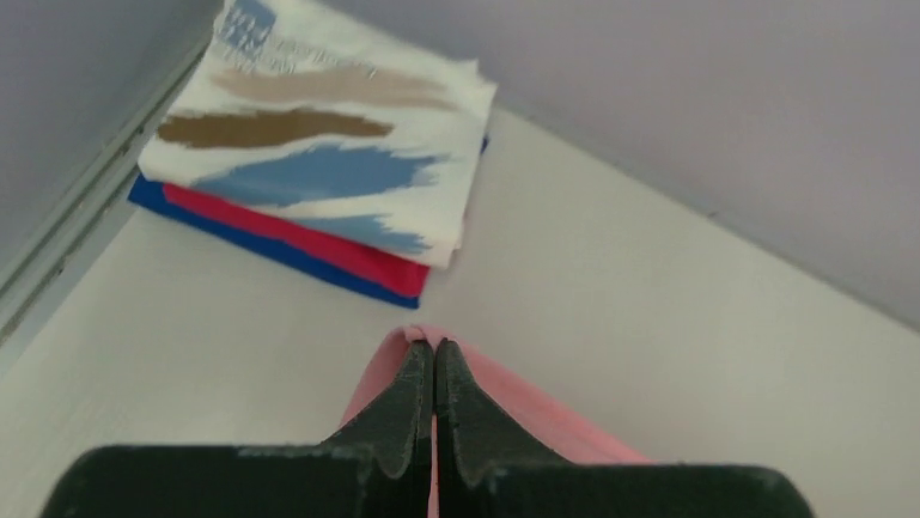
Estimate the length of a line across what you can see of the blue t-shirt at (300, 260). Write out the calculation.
True size ≈ 24.1 cm
Opposite edges: (133, 187), (409, 308)
Size in the image = √((409 - 133)² + (308 - 187)²) = 301 px
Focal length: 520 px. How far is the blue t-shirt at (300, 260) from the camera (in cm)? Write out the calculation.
Distance from the camera = focal length × true size / size in the image = 520 × 24.1 / 301 = 41.6 cm
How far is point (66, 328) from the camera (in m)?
0.386
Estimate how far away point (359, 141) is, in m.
0.393
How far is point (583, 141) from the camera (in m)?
0.546
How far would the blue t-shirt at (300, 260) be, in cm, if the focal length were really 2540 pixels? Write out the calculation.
Distance from the camera = focal length × true size / size in the image = 2540 × 24.1 / 301 = 203.4 cm
